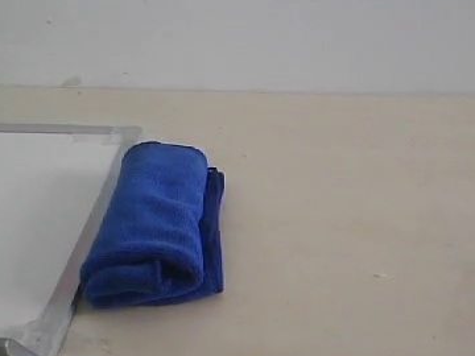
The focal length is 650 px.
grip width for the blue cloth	0.08 meters
